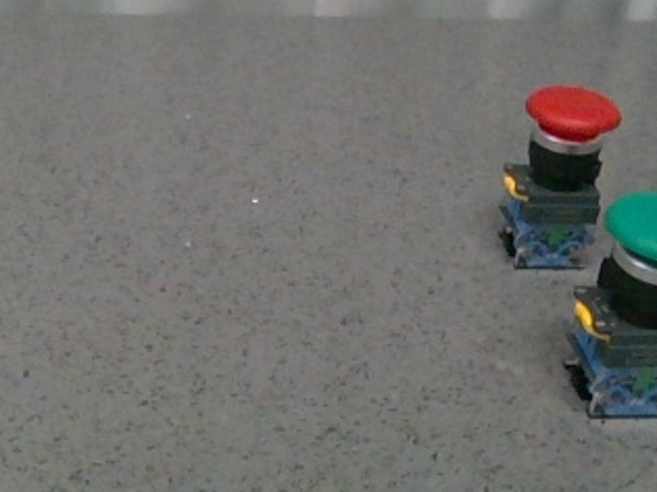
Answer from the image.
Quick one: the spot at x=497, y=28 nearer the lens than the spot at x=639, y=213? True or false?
false
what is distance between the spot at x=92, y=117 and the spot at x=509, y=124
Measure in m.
They're about 0.253 m apart.
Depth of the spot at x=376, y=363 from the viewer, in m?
The spot at x=376, y=363 sits about 0.327 m away.
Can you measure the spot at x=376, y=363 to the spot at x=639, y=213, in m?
Close to 0.109 m.
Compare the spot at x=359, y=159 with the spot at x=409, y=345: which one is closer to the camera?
It's the spot at x=409, y=345.
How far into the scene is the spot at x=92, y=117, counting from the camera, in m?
About 0.490 m from the camera.
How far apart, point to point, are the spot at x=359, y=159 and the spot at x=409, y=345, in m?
Around 0.154 m.
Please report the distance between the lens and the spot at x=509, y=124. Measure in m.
0.515 m.
